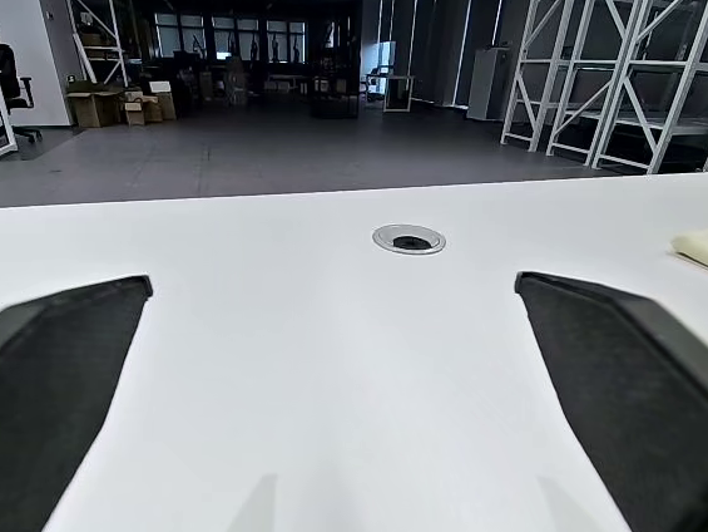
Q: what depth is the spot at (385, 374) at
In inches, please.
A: 7.5
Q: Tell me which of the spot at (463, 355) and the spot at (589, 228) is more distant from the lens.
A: spot at (589, 228)
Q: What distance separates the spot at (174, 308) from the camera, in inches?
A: 9.4
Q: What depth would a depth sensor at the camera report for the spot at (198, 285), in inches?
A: 10.4
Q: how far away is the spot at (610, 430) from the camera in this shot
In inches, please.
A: 2.5
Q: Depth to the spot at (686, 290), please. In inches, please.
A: 11.0
